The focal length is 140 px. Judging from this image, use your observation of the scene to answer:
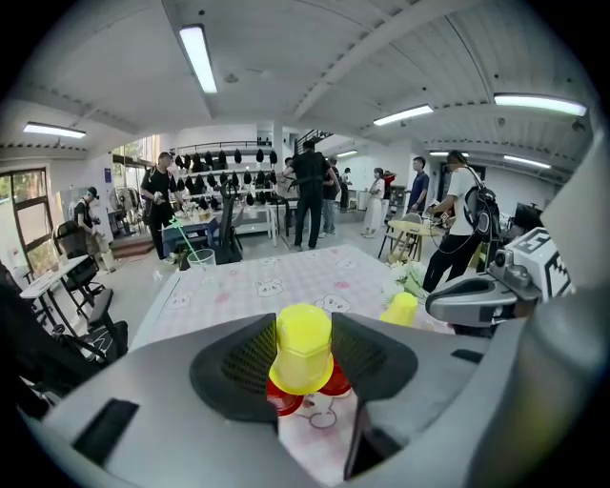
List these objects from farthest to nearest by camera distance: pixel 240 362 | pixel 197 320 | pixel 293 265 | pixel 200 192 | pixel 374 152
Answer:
pixel 374 152 > pixel 200 192 > pixel 293 265 > pixel 197 320 > pixel 240 362

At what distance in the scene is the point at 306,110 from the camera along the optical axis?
2372 millimetres

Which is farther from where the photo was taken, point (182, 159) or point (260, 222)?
point (260, 222)

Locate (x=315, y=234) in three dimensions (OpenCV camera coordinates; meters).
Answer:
(0.197, -0.152, 2.330)

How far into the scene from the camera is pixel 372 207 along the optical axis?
3121 millimetres

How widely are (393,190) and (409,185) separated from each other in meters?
0.540

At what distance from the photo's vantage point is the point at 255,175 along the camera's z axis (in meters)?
2.716

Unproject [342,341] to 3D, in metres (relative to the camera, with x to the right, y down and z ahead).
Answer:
(0.026, 0.065, 0.084)

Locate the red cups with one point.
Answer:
(284,397)

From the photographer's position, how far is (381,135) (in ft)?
12.008

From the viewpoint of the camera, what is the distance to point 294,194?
302.2 centimetres

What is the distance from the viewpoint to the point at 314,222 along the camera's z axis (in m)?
2.259

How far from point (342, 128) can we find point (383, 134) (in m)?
1.435

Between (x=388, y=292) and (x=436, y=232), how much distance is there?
160.7cm

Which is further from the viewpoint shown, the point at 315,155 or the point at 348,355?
the point at 315,155

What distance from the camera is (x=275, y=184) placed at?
2.802 metres

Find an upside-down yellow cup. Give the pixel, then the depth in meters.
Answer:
(304, 343), 0.093 meters

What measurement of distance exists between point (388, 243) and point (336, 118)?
3.400 m

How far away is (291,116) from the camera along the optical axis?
2830mm
